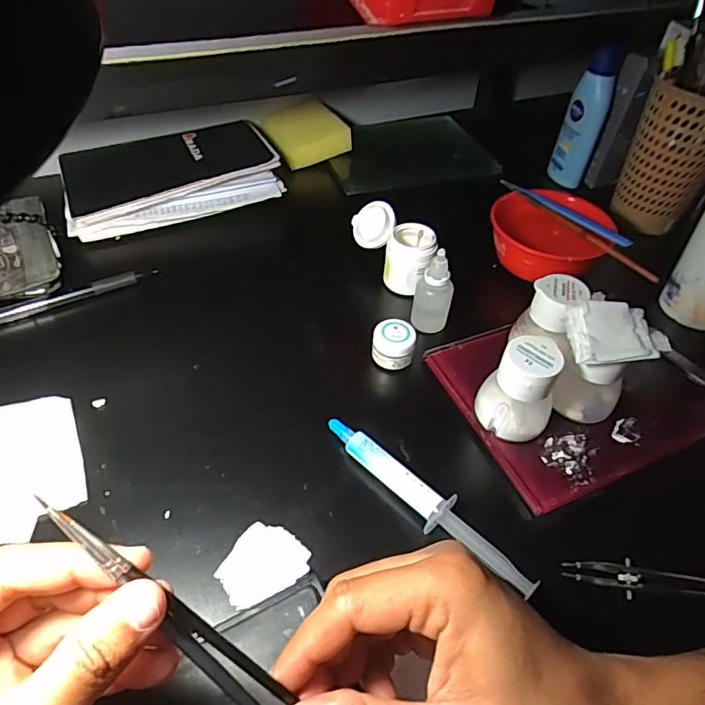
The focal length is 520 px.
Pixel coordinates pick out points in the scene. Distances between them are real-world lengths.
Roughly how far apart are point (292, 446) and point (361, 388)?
7.1cm

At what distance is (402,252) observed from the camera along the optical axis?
0.457 metres

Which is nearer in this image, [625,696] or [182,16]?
[625,696]

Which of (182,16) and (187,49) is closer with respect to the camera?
(187,49)

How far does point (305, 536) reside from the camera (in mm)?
319

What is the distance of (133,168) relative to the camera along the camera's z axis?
544 mm

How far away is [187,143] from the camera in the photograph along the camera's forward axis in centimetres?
57.3

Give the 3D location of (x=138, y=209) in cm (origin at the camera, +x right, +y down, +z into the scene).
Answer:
(-20.9, -13.9, 51.2)

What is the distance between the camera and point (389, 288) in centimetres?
47.6

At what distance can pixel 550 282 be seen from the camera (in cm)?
38.4

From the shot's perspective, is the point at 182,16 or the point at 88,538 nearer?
the point at 88,538

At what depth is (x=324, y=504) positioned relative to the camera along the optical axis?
336 mm

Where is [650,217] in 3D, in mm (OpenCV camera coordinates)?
(309, -140, 544)

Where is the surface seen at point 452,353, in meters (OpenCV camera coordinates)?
(0.079, 0.001, 0.418)

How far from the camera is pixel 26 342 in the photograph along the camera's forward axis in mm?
423

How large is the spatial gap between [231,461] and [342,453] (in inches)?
2.96

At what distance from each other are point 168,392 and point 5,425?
10.5 cm

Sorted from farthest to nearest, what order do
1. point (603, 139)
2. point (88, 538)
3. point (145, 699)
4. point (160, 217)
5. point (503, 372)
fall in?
point (603, 139) > point (160, 217) > point (503, 372) > point (145, 699) > point (88, 538)

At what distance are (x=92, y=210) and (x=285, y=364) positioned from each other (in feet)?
0.850

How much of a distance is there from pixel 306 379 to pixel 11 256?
0.271 metres

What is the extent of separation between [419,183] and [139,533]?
0.462 metres

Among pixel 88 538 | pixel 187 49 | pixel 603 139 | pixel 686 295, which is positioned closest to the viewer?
pixel 88 538

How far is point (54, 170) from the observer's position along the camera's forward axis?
0.554m
